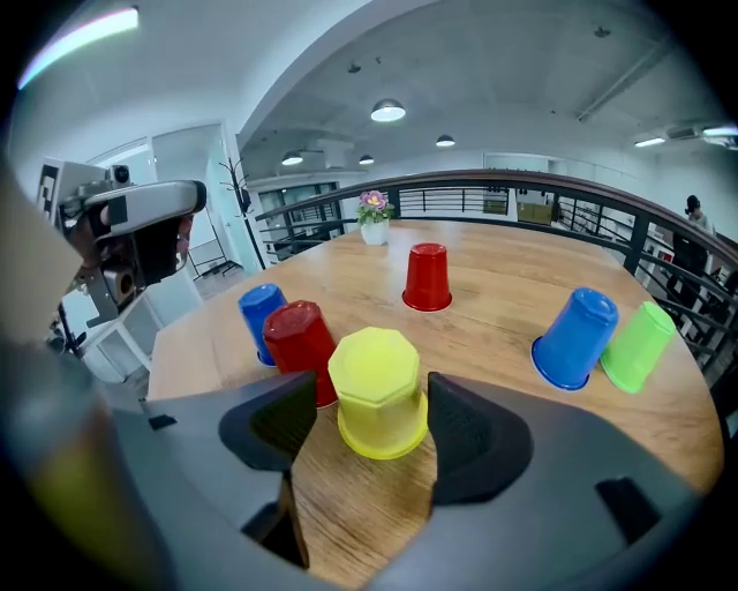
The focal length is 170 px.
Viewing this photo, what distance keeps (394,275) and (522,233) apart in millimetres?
527

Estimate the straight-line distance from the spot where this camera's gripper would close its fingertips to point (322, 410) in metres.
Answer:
0.069

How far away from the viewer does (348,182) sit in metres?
5.957

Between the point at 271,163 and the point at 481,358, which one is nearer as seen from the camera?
the point at 481,358

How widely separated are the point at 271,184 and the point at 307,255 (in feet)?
17.330

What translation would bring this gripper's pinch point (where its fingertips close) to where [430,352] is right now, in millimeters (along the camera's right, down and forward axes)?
(69, 11, 65)

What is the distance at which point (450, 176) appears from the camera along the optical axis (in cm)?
68.4

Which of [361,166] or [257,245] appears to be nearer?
[257,245]

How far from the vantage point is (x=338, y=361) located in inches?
3.63

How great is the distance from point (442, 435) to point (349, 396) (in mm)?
49

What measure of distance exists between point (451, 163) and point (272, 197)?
5.476 metres

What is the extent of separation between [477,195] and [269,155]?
6.023m

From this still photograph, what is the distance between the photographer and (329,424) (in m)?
0.124

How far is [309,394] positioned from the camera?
0.258ft

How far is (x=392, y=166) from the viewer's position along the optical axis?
16.949 feet

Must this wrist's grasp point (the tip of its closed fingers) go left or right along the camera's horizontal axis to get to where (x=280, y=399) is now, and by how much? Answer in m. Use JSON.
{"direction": "left", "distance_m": 0.029}

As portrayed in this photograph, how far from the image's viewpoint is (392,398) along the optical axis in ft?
0.247

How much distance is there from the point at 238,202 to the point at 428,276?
7.978ft

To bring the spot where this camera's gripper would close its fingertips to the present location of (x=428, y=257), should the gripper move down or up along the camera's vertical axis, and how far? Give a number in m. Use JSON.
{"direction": "up", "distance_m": 0.093}

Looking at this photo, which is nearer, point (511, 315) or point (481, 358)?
point (481, 358)

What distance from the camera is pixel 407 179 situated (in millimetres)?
816

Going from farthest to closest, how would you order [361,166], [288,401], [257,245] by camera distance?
[361,166] > [257,245] > [288,401]

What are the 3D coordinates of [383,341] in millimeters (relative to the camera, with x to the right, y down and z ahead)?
(7, 29, 100)

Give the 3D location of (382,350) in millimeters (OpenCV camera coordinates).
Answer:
(6, 33, 96)

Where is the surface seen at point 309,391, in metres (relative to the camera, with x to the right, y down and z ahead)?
(-0.031, 0.051, 0.079)

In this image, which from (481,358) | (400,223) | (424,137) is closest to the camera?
(481,358)

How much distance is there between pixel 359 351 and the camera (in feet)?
0.314
